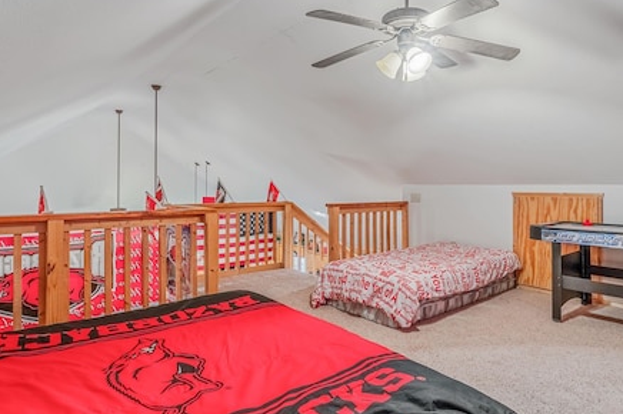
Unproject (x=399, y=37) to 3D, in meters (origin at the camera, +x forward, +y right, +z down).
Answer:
(2.12, 0.45, -0.86)

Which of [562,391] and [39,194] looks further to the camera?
[39,194]

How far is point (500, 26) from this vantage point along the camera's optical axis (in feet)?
8.99

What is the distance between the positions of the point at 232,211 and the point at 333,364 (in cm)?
400

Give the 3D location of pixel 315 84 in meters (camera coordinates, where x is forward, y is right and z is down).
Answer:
(4.33, 0.05, -1.25)

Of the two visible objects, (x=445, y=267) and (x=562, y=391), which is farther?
(x=445, y=267)

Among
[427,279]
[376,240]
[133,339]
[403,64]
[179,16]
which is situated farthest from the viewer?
[376,240]

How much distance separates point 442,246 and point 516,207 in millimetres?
936

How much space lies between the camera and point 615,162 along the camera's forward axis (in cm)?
355

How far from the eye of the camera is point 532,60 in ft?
9.49

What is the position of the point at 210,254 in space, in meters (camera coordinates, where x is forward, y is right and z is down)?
(3.38, -0.76, 0.36)

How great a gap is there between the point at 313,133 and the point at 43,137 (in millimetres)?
5092

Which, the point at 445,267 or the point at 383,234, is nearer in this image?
the point at 445,267

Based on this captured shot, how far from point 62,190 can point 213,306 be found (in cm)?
753

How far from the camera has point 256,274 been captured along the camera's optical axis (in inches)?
214

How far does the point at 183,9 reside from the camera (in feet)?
8.60

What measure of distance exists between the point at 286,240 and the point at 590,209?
140 inches

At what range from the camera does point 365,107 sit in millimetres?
4359

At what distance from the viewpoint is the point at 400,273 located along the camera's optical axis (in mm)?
3598

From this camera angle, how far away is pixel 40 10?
1741 mm

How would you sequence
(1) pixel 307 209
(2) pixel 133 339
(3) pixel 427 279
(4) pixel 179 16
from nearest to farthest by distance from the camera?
(2) pixel 133 339 → (4) pixel 179 16 → (3) pixel 427 279 → (1) pixel 307 209

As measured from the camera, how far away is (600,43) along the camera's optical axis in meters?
2.51

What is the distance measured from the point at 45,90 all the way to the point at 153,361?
8.63 ft
